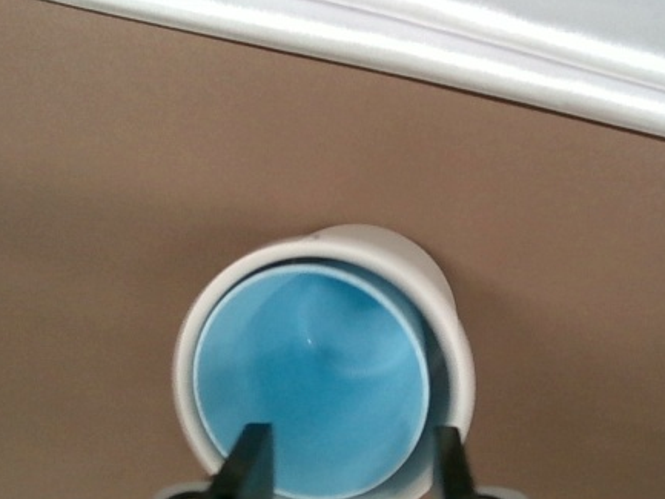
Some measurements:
In this image, the depth of the white mug at 449,320 is roughly 18 cm.
From the viewpoint of this photo, pixel 639,155 is 23 cm away.
Between pixel 565,333 and pixel 79,384, the one that lies farther from the camera is pixel 79,384.
The Euclidean distance from pixel 79,384 to the white mug at 449,320 measures 20 cm.
